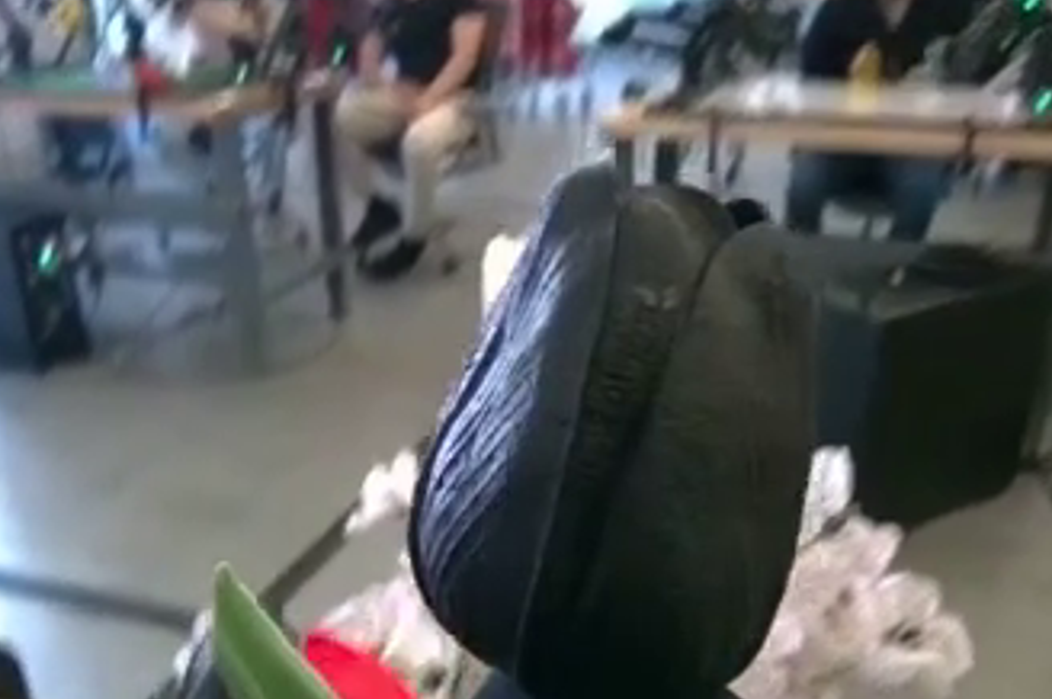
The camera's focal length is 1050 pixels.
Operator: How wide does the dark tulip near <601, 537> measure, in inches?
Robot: 1.3 in
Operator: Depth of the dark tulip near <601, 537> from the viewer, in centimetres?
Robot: 8.6 cm.
